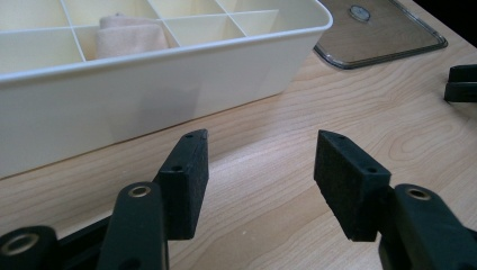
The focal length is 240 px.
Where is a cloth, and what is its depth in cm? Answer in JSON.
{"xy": [129, 36], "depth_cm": 15.1}
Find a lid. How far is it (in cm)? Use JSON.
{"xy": [381, 34], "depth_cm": 37.5}
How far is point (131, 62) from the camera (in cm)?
11.2
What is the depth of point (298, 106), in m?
0.24
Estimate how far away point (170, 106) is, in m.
0.16
